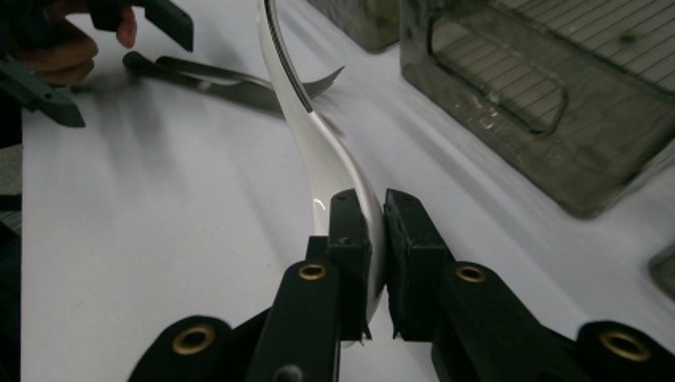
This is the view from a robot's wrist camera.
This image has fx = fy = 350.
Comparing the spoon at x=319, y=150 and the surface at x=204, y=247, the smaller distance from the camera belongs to the spoon at x=319, y=150.
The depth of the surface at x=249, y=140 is 23 centimetres.
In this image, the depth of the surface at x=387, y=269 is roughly 9 centimetres.
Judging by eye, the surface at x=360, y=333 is 8 centimetres from the camera.
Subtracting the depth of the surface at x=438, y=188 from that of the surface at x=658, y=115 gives -8 centimetres.
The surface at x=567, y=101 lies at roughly 13 centimetres from the camera.
